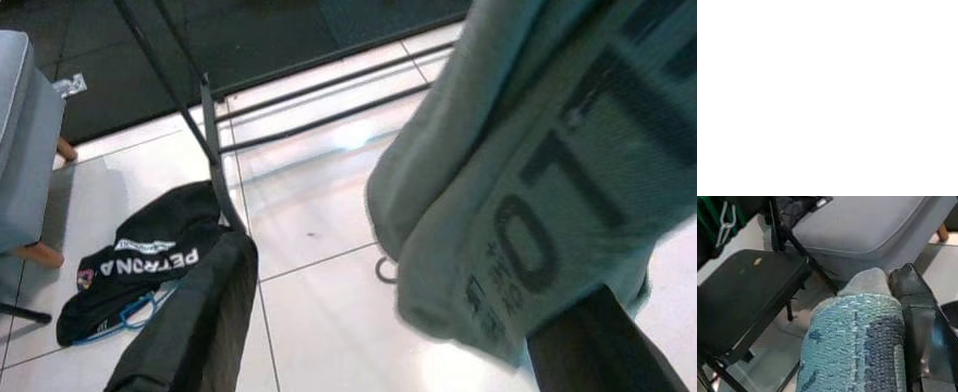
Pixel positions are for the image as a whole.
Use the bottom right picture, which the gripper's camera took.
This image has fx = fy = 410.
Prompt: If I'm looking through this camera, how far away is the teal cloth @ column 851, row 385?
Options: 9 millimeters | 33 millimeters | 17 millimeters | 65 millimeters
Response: 65 millimeters

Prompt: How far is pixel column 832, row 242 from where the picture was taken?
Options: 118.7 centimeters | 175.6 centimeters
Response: 118.7 centimeters

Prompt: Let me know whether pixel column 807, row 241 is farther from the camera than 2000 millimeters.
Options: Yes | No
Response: No

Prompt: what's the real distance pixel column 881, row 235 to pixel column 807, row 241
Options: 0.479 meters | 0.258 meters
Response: 0.258 meters

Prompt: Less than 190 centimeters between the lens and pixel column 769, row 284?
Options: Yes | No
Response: Yes

